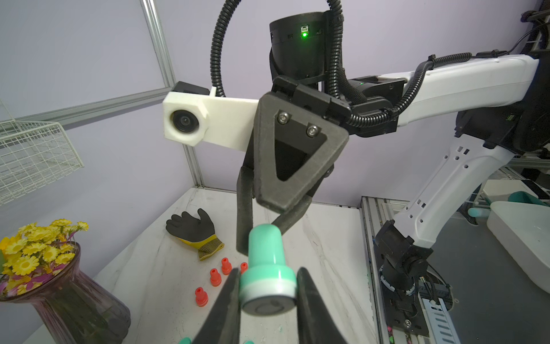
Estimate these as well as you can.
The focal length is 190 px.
Seen from the camera, the surface at (x=84, y=43) lies at a depth of 48 centimeters.
Seen from the camera, the surface at (x=57, y=217) lies at a depth of 47 centimeters.
Seen from the camera, the surface at (x=179, y=239) lies at a depth of 60 centimeters.
Seen from the camera, the surface at (x=417, y=274) lies at a depth of 39 centimeters.
Seen from the camera, the surface at (x=337, y=249) lies at a depth of 55 centimeters.
